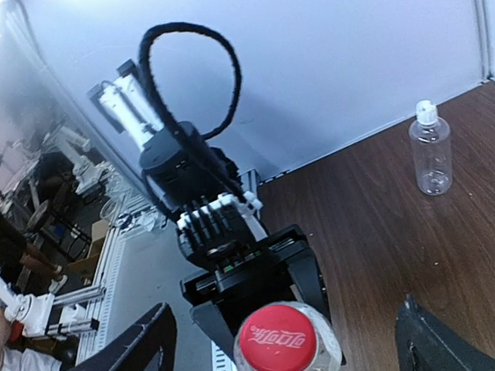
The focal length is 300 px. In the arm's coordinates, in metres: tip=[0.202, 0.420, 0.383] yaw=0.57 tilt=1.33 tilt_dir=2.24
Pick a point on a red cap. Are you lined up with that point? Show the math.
Red cap: pixel (277, 338)
Where the gripper would land if lowered vertically: (296, 331)
Offset right in the picture: about -0.007 m
Offset up in the picture: about -0.003 m
Picture right, in the arm's axes = (cos(yaw), sin(yaw)) = (cos(0.57), sin(0.57)) = (0.842, 0.540)
Picture up, in the arm's axes = (-sin(yaw), cos(yaw)) = (-0.540, 0.842)
Move = offset right * picture right + offset up * picture up = -0.007 * (0.842, 0.540) + (-0.003) * (-0.540, 0.842) = (-0.004, -0.006) m
Target = tip + move = (0.202, 0.420) + (-0.004, -0.006) = (0.198, 0.414) m
Distance to move = sqrt((-0.004)^2 + (-0.006)^2) = 0.007 m
Lined up (within 0.02 m)? 0.007 < 0.02, so yes
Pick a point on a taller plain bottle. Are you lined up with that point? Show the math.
Taller plain bottle: pixel (432, 158)
Where the gripper would land if lowered vertically: (296, 331)
Offset right in the picture: about 0.156 m
Offset up in the picture: about 0.313 m
Picture right, in the arm's axes = (cos(yaw), sin(yaw)) = (cos(0.57), sin(0.57)) = (0.842, 0.540)
Picture up, in the arm's axes = (-sin(yaw), cos(yaw)) = (-0.540, 0.842)
Move = offset right * picture right + offset up * picture up = 0.156 * (0.842, 0.540) + 0.313 * (-0.540, 0.842) = (-0.038, 0.348) m
Target = tip + move = (0.202, 0.420) + (-0.038, 0.348) = (0.164, 0.768) m
Distance to move = sqrt((-0.038)^2 + 0.348^2) = 0.350 m
Lined up (within 0.02 m)? 0.350 >= 0.02, so no
